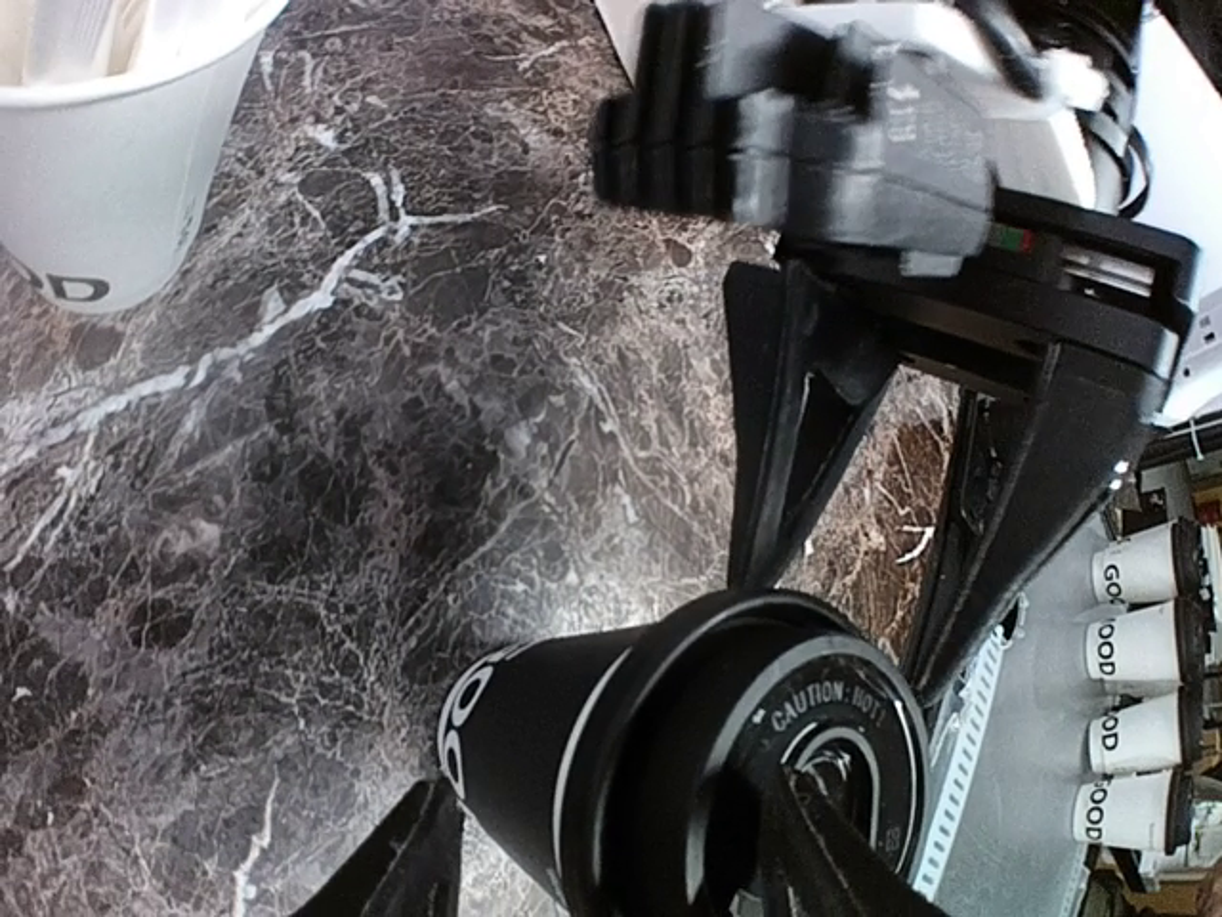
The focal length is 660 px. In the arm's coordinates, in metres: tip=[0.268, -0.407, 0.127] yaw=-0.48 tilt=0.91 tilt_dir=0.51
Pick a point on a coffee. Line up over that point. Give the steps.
Coffee: pixel (631, 755)
Spot straight below the gripper: (610, 808)
Offset right in the image: about 0.003 m
Offset up in the image: about 0.009 m
Image right, in the arm's axes = (cos(yaw), sin(yaw)) = (cos(-0.48), sin(-0.48)) = (0.887, -0.462)
Image up, in the arm's axes = (-sin(yaw), cos(yaw)) = (0.462, 0.887)
Move = offset right * image right + offset up * image up = 0.003 * (0.887, -0.462) + 0.009 * (0.462, 0.887) = (0.007, 0.007) m
Goal = tip + move = (0.268, -0.407) + (0.007, 0.007) = (0.275, -0.400) m
Distance to move = sqrt(0.007^2 + 0.007^2) = 0.010 m
Already lined up (within 0.02 m)? 0.010 < 0.02, so yes
